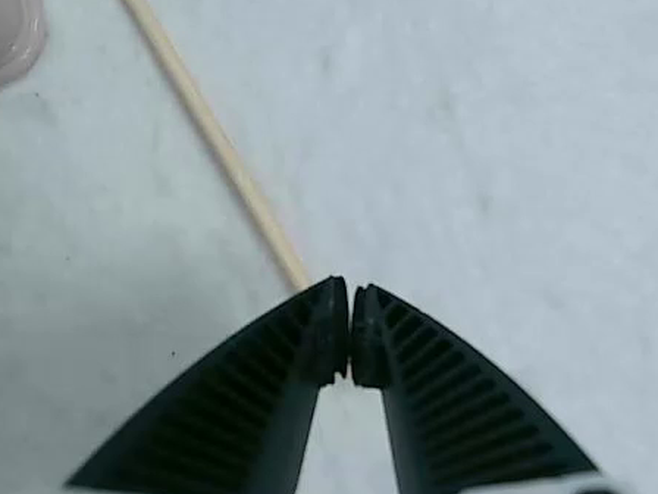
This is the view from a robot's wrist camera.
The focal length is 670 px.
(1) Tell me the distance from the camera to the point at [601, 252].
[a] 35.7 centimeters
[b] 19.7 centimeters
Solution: [b]
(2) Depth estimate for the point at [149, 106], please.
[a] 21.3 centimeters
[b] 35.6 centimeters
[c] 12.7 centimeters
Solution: [a]
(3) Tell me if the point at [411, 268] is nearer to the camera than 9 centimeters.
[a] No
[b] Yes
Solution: [a]
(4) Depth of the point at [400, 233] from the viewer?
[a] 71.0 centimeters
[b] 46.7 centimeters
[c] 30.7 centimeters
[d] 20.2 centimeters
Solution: [d]
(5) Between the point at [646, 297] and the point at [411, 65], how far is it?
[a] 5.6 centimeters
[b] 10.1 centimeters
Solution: [b]
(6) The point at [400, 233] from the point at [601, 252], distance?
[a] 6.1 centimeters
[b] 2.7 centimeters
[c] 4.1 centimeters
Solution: [a]
